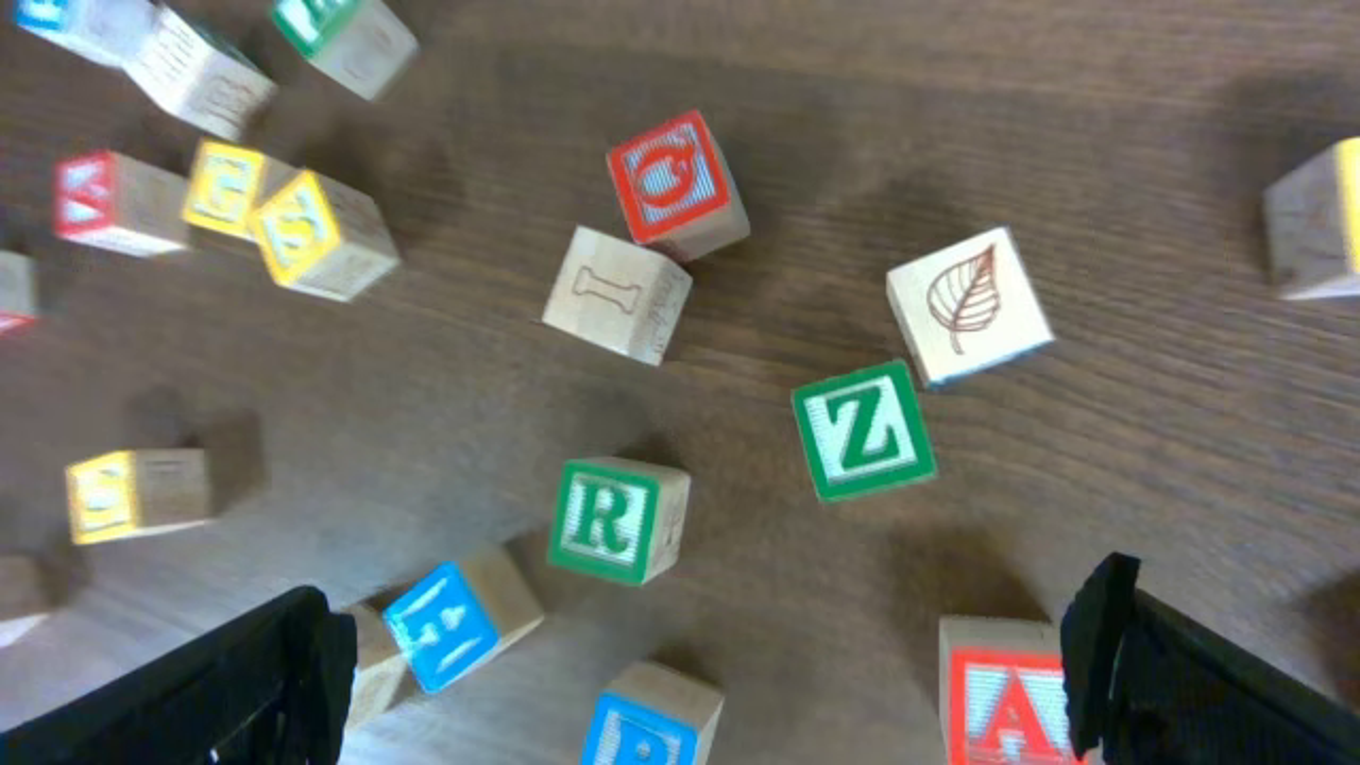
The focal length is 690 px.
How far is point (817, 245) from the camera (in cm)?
21.3
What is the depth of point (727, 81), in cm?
22.6
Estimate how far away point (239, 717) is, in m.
0.071
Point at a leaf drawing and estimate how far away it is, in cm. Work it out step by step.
Location: (967, 304)
Edges: (952, 266), (989, 320)
Apparent span = sqrt((989 - 952)^2 + (320 - 266)^2) = 65 px
True span ≈ 1.6 cm
Depth = focal length * true span / apparent span = 690 * 1.6 / 65 = 17.0 cm
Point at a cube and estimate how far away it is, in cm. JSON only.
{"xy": [1001, 704], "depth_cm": 16.2}
